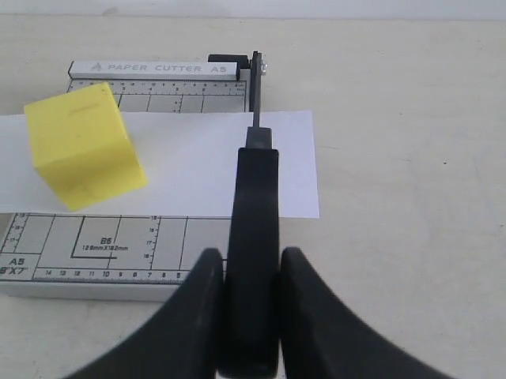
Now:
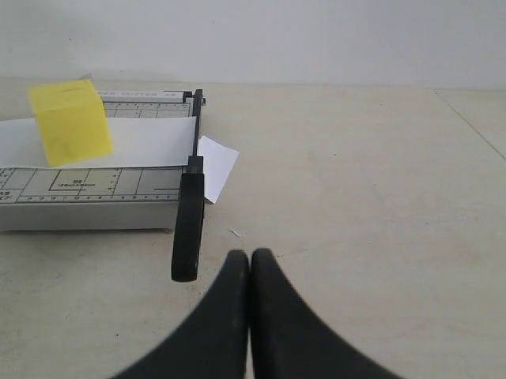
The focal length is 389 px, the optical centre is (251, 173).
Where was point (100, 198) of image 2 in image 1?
[135, 276]
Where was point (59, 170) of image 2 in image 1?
[83, 218]
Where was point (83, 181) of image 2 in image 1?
[113, 241]
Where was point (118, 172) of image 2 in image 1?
[157, 223]
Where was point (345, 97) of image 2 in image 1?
[461, 44]
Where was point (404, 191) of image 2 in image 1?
out of view
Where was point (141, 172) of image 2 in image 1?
[185, 224]
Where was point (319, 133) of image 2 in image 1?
[422, 118]
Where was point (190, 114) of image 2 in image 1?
[247, 105]
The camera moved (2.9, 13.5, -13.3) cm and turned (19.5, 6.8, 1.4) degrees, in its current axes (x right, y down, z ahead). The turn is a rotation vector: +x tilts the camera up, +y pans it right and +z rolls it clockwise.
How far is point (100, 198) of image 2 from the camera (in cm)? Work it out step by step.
Same point in image 1: (135, 276)
Lens distortion: small
Without the rotation = (135, 276) rotated by (-19.5, -6.8, -1.4) degrees = (61, 453)
Parallax in y = 453 - 198 = 255 px
Pixels from centre = 453 - 173 = 280 px
Depth = (focal length · move down - pixels from centre · move ahead) / parallax = (389 · 13.5 - 280 · (-13.3)) / 255 = (5251.5 - (-3724)) / 255 = 8975.5 / 255 = 35.2 cm
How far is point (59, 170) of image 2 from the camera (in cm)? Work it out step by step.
Same point in image 1: (83, 218)
Lens distortion: small
Without the rotation = (83, 218) rotated by (-19.5, -6.8, -1.4) degrees = (5, 378)
Parallax in y = 378 - 170 = 208 px
Pixels from centre = 378 - 173 = 205 px
Depth = (focal length · move down - pixels from centre · move ahead) / parallax = (389 · 13.5 - 205 · (-13.3)) / 208 = (5251.5 - (-2726.5)) / 208 = 7978 / 208 = 38.4 cm
